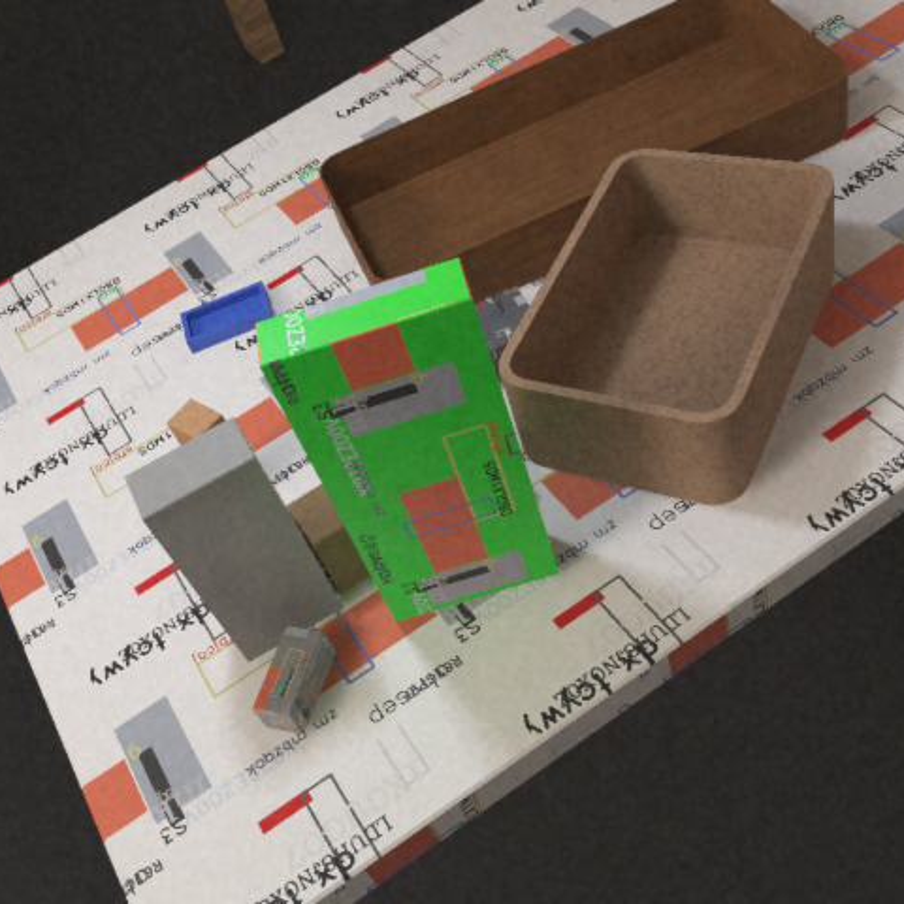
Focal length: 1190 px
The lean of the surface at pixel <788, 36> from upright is 0°.
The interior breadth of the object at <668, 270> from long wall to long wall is 13.7 cm.
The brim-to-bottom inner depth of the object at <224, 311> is 0.8 cm.
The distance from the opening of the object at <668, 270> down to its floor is 7.2 cm.
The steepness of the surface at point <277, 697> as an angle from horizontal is 0°.
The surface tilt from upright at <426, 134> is 0°.
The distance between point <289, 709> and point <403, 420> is 19.4 cm.
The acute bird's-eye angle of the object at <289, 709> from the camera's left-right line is 72°.
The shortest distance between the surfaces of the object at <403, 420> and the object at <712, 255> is 4.8 cm.
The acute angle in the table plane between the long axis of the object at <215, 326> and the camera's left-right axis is 17°.
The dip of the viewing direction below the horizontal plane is 48°.
